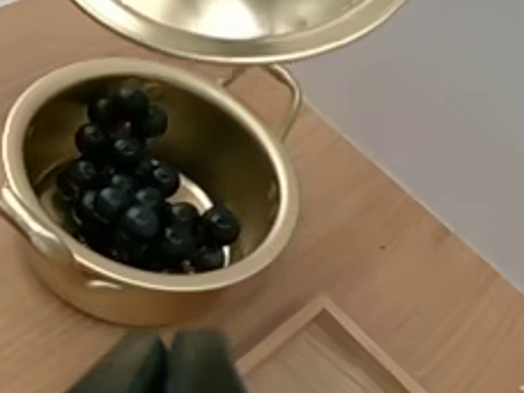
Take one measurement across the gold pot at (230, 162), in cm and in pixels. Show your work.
Actual size ≈ 15.8 cm
Opposite edges: (6, 184), (298, 202)
Apparent size = √((298 − 6)² + (202 − 184)²) = 293 px
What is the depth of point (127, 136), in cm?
52.3
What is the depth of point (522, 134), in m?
0.575
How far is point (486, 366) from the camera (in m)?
0.561
